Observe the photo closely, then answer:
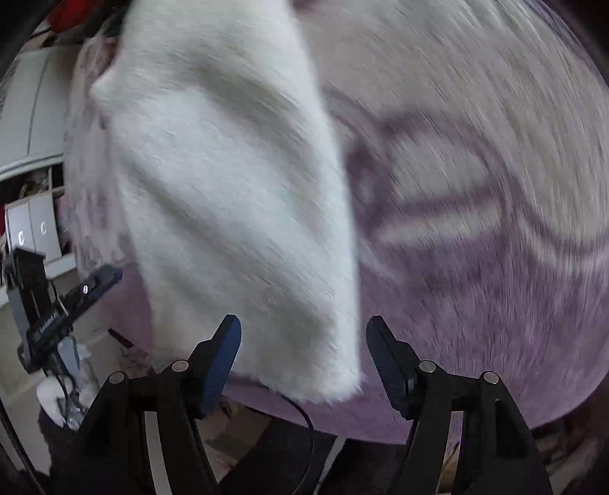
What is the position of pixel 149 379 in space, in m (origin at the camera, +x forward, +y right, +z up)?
(0.071, -0.063, -0.051)

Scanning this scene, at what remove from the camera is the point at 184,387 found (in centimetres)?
7.2

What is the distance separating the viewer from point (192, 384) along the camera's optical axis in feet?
0.241

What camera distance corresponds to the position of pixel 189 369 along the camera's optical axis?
0.078 meters

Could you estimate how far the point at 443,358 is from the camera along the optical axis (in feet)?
0.675

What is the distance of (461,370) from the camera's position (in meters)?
0.199

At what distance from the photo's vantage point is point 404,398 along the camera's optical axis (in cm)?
7.3

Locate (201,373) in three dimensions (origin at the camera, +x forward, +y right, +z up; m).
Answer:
(0.077, -0.040, -0.046)

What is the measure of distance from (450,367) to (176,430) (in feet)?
0.874

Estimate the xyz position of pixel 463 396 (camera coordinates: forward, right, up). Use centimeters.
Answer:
(6.2, 6.1, -5.4)

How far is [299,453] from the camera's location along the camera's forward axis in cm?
43.6

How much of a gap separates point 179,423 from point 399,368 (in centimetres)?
8.3

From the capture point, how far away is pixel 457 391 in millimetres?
65

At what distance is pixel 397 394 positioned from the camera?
0.080 meters
